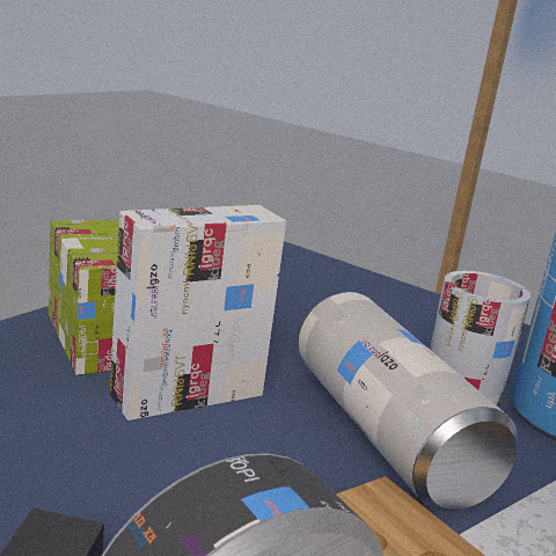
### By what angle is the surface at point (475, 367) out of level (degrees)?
88°

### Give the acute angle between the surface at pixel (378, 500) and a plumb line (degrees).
90°

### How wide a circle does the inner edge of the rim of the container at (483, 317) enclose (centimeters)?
3.8cm

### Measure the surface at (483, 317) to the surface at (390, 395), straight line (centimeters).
8.0cm

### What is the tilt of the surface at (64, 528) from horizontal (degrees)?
0°

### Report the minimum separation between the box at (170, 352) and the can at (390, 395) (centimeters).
2.5cm

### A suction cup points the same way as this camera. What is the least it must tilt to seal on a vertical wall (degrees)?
21°

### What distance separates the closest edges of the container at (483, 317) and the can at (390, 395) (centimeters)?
1.2cm

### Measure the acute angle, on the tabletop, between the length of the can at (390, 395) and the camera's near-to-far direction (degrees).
24°

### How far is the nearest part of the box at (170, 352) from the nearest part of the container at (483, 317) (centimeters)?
9.2cm

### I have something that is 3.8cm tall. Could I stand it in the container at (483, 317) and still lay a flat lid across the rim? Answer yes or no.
Yes

